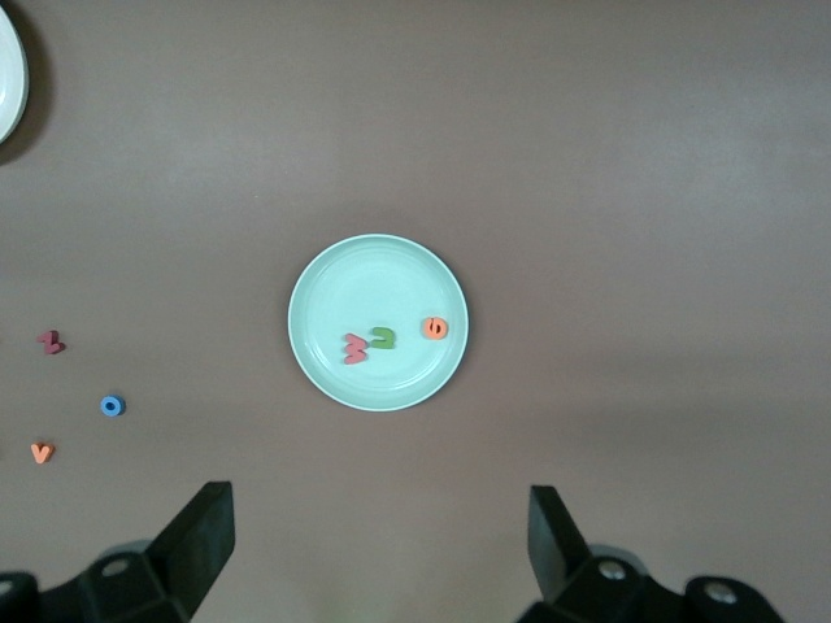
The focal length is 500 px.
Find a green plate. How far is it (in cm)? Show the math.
Pixel: (377, 273)
Opposite edges: (289, 313), (467, 332)
Span in the image = √((467 - 289)² + (332 - 313)²) = 179 px
Real span ≈ 19.8 cm
Distance from the camera = focal length · real span / span in the image = 500 · 19.8 / 179 = 55.3 cm
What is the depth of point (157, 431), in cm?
61.4
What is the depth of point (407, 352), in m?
0.578
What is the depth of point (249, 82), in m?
0.542
